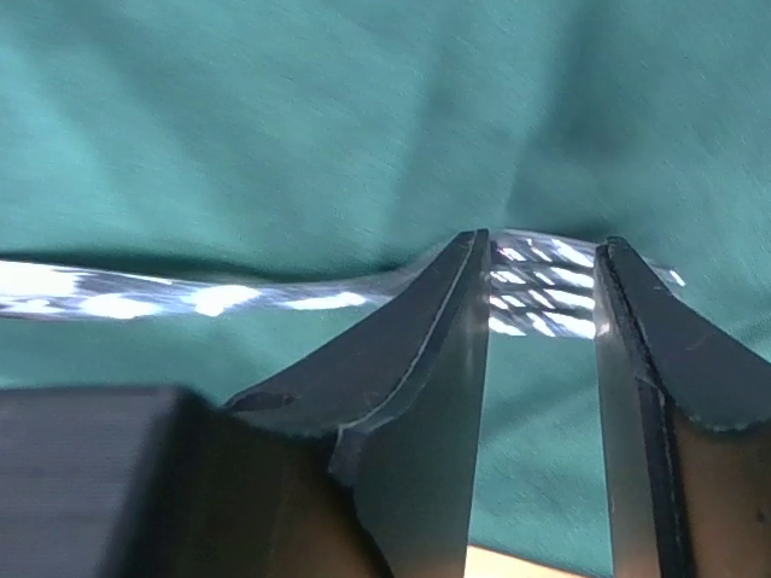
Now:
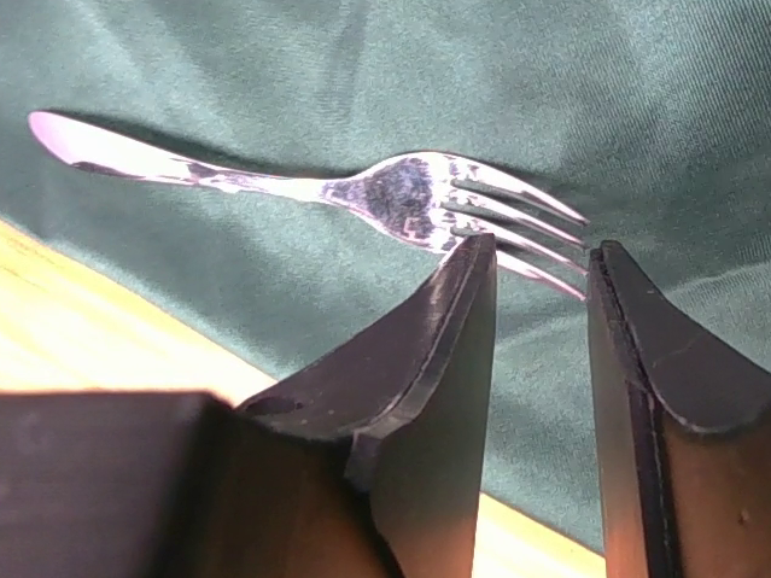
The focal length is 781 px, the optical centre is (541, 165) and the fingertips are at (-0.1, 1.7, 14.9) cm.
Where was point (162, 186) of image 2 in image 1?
[129, 319]
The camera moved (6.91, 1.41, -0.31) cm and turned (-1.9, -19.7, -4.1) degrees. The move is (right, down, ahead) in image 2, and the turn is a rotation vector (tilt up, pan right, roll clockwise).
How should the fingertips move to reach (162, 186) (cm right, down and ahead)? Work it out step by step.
Match in image 1: (129, 319)
Lens distortion: small
Without the rotation = (129, 319) rotated by (1.9, 19.7, 4.1) degrees = (423, 259)
Parallax in x = 423 - 162 = 261 px
Pixels from centre = 423 - 541 = -118 px
Depth = (focal length × move right - pixels from centre × move ahead) / parallax = (781 × 6.91 - (-118) × (-0.31)) / 261 = (5396.71 - 36.58) / 261 = 5360.13 / 261 = 20.5 cm
Right of the camera = (x - centre x) × depth / focal length = (162 - 541) × 20.5 / 781 = -9.9 cm
Down from the camera = (y - centre y) × depth / focal length = (186 - 165) × 20.5 / 781 = 0.6 cm
Offset = (right, down, depth) - fingertips = (-9.9, 0.6, 20.5) - (-0.1, 1.7, 14.9) = (-9.8, -1.1, 5.6) cm
Between the fingers? no
